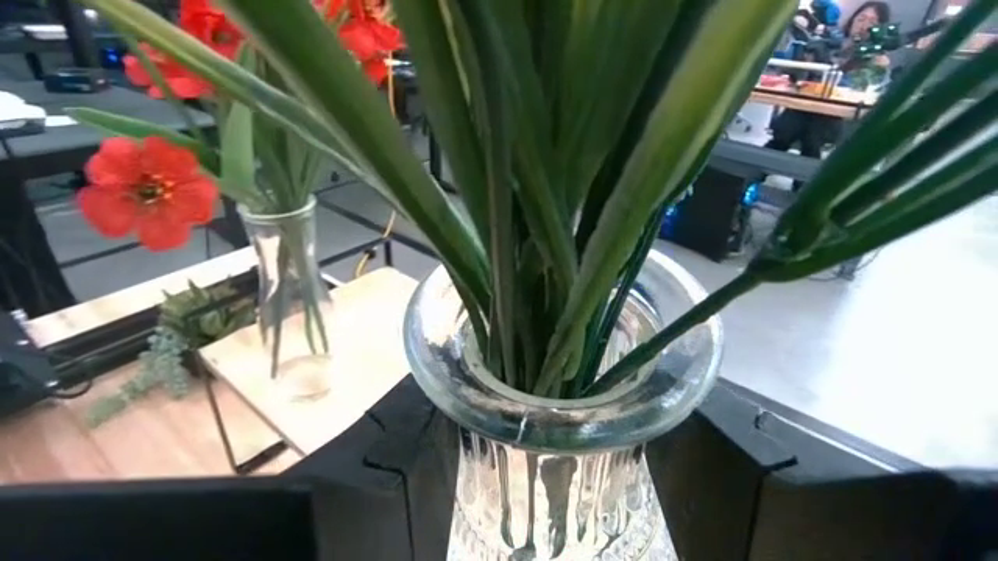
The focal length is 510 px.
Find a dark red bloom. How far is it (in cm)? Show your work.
Location: (150, 195)
Edges: (136, 230), (165, 141)
Size in pixels = sqrt((165 - 136)^2 + (230 - 141)^2) = 94 px
Physical size ≈ 3.2 cm
Distance = focal length * physical size / size in pixels = 510 * 3.2 / 94 = 17.4 cm
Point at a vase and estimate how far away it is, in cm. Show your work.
Location: (297, 303)
Edges: (259, 305), (328, 294)
Size in pixels = sqrt((328 - 259)^2 + (305 - 294)^2) = 70 px
Physical size ≈ 4.6 cm
Distance = focal length * physical size / size in pixels = 510 * 4.6 / 70 = 33.5 cm
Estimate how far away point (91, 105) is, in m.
1.082
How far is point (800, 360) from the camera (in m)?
2.053
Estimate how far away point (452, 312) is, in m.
0.090
